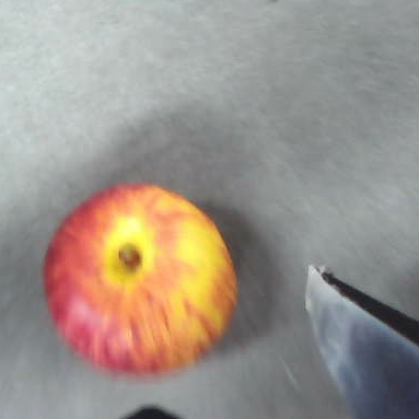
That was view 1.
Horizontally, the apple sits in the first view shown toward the left.
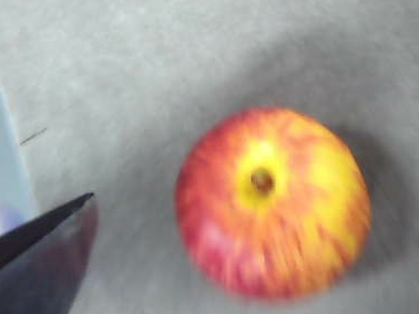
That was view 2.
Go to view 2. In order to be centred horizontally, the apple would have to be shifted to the left.
